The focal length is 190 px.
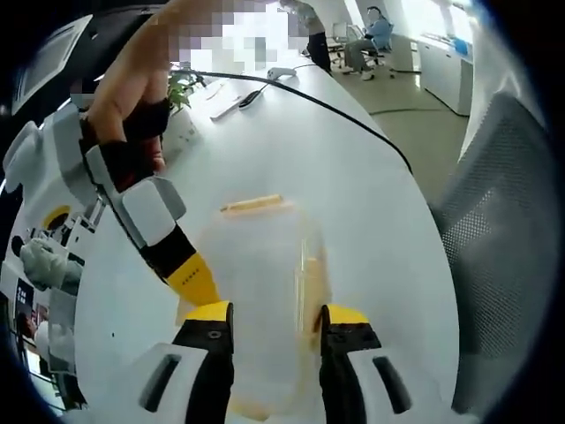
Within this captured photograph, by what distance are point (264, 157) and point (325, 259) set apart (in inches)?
8.95

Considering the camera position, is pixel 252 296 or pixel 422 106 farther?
pixel 422 106

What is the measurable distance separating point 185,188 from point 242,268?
0.267 meters

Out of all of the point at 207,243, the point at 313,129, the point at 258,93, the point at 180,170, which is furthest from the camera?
the point at 258,93

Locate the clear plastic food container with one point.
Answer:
(265, 292)

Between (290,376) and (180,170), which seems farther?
(180,170)

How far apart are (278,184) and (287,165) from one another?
0.136 ft

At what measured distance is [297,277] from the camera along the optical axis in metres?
0.199

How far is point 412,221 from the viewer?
182mm

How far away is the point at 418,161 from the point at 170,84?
157.3 centimetres

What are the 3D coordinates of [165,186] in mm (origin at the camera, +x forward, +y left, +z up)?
(103, 74, 20)

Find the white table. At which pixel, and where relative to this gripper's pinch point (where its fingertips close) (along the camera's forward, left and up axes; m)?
(353, 168), offset (0.128, -0.109, 0.124)

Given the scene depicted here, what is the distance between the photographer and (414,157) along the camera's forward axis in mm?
1123

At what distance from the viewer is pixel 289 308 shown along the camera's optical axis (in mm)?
183

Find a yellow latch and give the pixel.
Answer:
(309, 283)

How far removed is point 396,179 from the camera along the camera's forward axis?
217 millimetres

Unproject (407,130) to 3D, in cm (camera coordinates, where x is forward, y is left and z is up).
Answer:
(127.9, -116.3, 80.8)

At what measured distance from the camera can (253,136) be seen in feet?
1.310

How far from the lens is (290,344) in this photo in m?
0.161

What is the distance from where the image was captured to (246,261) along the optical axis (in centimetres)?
23.2
